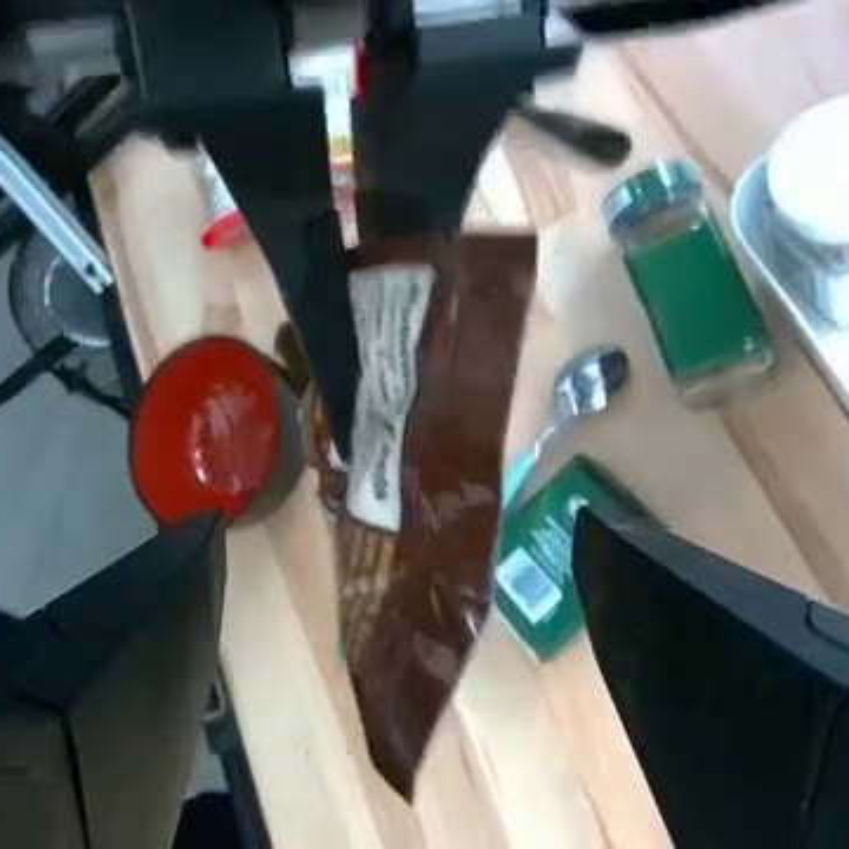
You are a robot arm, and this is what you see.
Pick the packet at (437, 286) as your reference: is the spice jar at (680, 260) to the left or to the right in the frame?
right
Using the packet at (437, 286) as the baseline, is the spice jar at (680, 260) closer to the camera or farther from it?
farther
